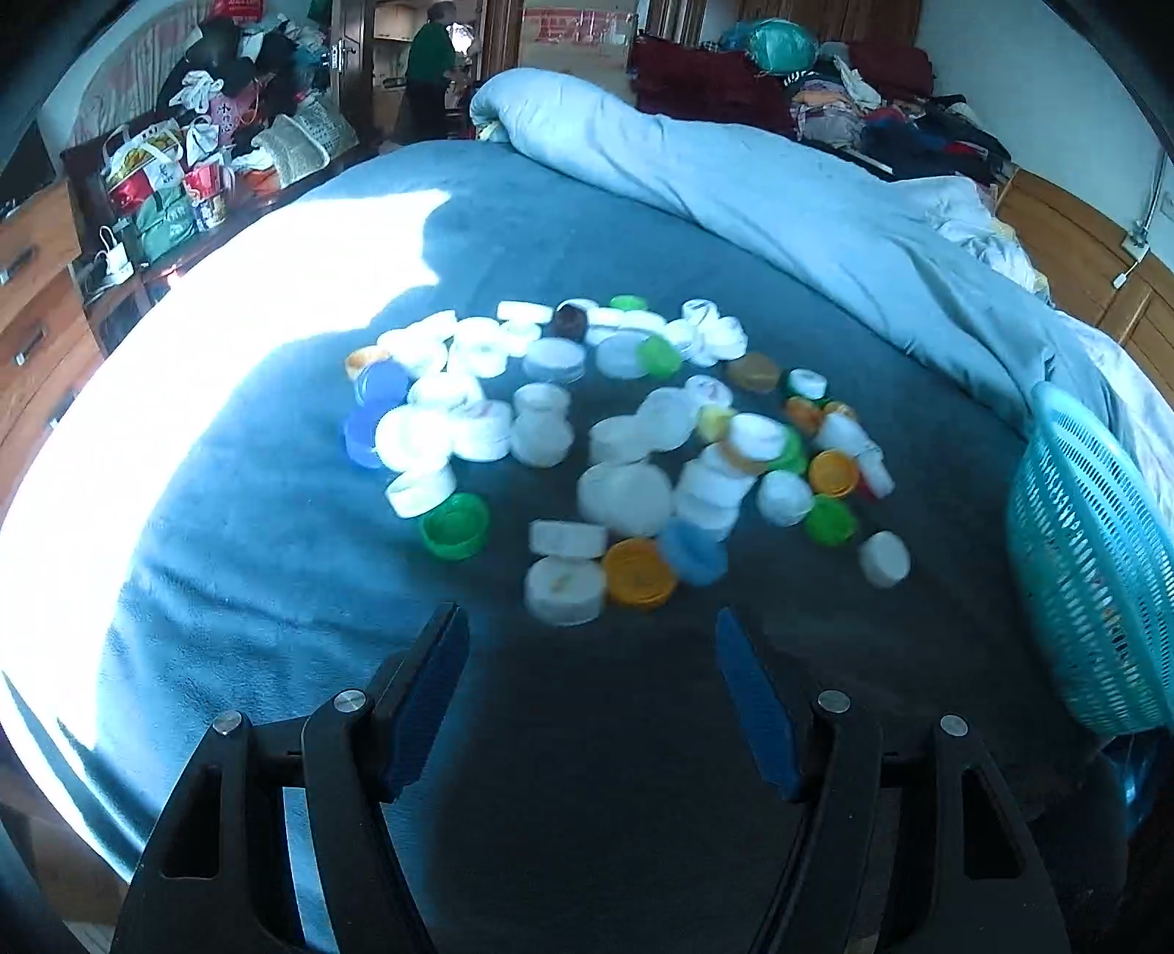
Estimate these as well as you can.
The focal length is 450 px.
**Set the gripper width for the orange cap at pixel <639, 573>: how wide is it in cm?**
Roughly 2.5 cm.

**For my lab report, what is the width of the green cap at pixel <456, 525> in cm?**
Roughly 3.1 cm.

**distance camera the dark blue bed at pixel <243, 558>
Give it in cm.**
Roughly 15.7 cm.

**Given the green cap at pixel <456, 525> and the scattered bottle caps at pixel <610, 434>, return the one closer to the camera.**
The green cap.

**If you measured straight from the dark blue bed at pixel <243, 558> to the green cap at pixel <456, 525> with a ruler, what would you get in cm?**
Roughly 10.3 cm.

